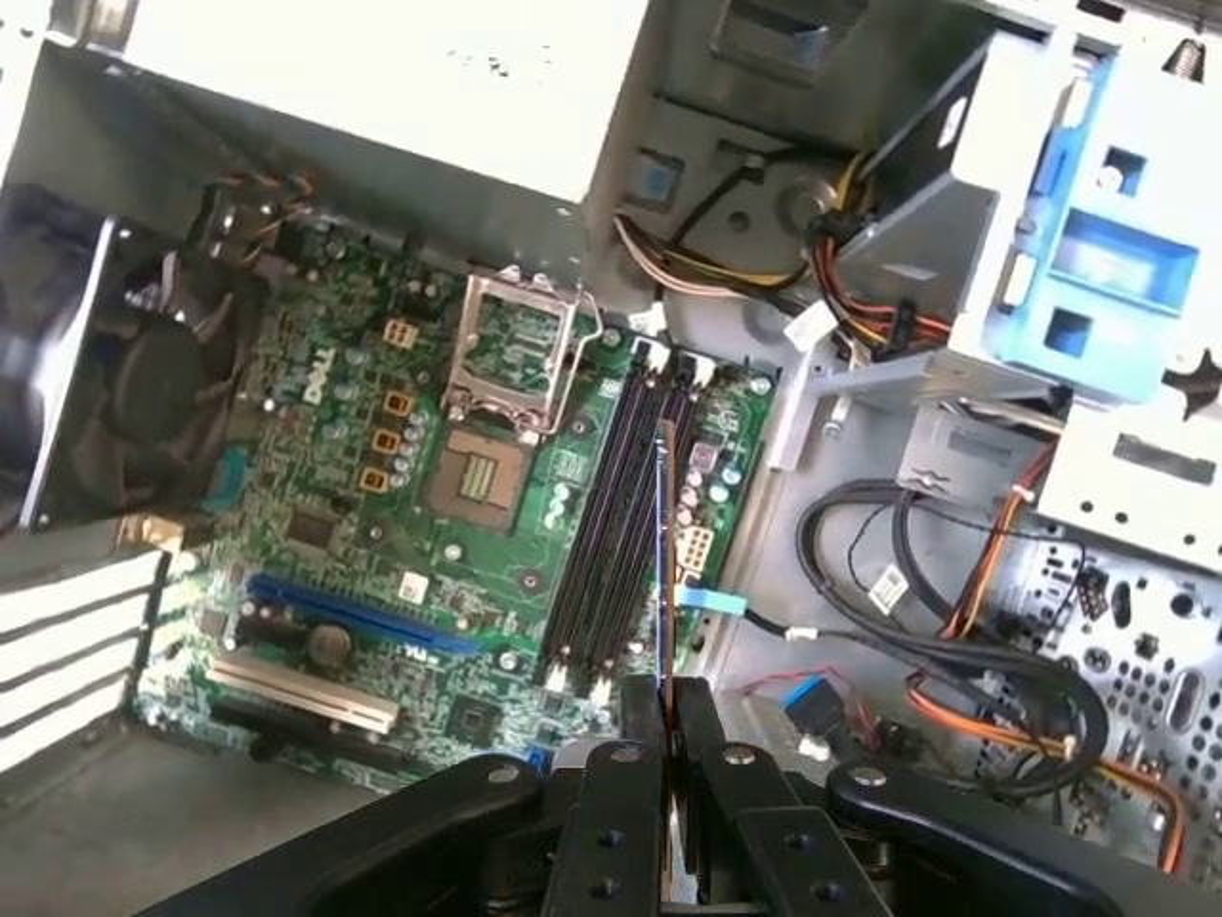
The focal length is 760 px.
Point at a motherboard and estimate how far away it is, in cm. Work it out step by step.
Pixel: (413, 597)
Opposite edges: (368, 786), (547, 289)
Apparent size = sqrt((547 - 368)**2 + (786 - 289)**2) = 528 px
True size ~ 24.7 cm
Depth = focal length * true size / apparent size = 760 * 24.7 / 528 = 35.6 cm
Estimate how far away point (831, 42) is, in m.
0.203
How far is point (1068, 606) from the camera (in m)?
0.336
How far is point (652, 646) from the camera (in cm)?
35.4
